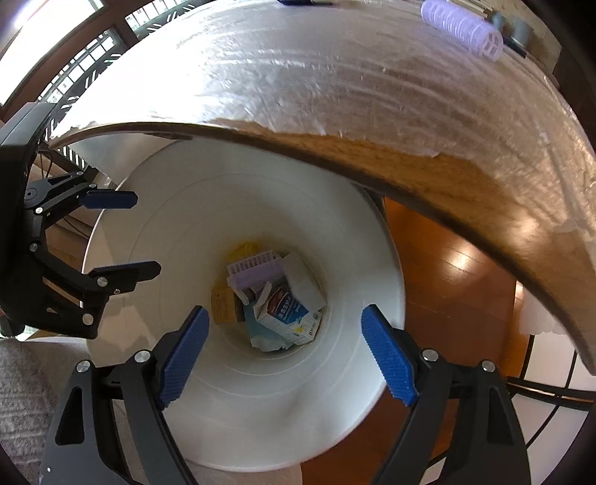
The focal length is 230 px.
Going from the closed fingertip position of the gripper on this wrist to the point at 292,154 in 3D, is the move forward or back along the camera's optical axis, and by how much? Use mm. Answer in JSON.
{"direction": "back", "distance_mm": 44}

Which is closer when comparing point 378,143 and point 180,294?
point 378,143

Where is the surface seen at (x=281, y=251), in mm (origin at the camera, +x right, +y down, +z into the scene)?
(-9, 0, 273)

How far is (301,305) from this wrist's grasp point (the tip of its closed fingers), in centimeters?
12.5

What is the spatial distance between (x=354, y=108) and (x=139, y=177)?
18.0cm

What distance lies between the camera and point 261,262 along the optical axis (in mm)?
267

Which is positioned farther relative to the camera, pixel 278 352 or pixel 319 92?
pixel 278 352

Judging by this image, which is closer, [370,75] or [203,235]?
[370,75]

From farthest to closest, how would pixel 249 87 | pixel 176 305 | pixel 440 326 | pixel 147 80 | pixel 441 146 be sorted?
pixel 440 326 > pixel 176 305 > pixel 147 80 > pixel 249 87 > pixel 441 146

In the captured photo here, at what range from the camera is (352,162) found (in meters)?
0.08

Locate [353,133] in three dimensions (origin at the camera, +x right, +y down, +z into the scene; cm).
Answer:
(2.5, -4.6, 7.9)

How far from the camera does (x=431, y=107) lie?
0.251 ft

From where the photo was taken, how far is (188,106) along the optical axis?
104 millimetres

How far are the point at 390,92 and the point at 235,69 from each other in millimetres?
94

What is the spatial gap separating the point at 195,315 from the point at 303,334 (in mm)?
178

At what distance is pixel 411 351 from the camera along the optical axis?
0.228ft

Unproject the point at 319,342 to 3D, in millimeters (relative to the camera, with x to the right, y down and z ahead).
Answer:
(32, 97, 229)

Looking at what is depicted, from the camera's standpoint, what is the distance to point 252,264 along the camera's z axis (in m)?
0.27

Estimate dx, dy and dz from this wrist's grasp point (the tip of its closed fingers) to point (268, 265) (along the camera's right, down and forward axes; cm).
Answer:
(-2.5, -2.0, 13.3)

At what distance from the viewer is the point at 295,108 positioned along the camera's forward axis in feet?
0.29

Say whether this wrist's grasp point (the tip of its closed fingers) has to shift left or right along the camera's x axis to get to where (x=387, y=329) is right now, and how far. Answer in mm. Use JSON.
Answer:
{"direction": "right", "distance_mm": 40}

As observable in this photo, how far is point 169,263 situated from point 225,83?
20.2 centimetres

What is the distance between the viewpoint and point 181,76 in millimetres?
118

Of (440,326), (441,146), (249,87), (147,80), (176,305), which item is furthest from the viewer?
(440,326)

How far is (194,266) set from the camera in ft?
0.88

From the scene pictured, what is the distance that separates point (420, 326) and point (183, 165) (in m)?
0.90

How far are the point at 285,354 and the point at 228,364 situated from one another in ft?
0.24
